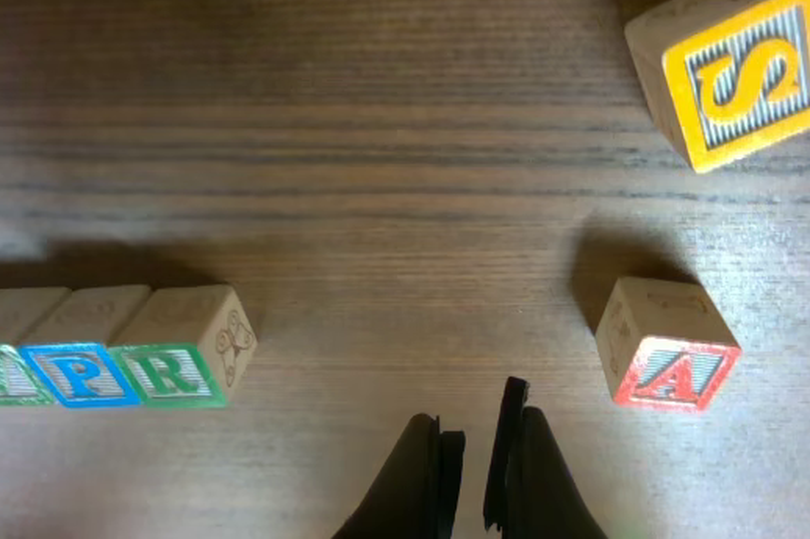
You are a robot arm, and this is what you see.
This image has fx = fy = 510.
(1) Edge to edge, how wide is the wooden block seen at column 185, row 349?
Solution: 4.6 centimeters
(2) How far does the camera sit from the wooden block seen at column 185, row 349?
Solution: 15.7 centimeters
